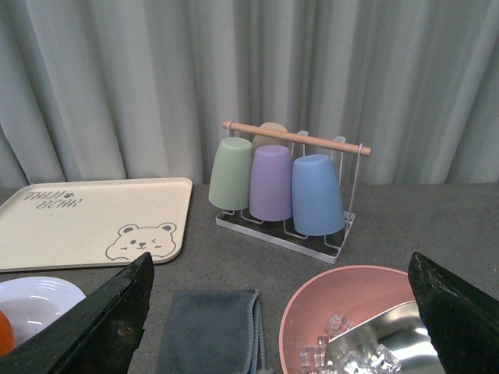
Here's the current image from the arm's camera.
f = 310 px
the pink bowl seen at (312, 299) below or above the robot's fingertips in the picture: below
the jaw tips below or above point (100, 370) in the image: above
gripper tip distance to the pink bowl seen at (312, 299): 26.6 cm
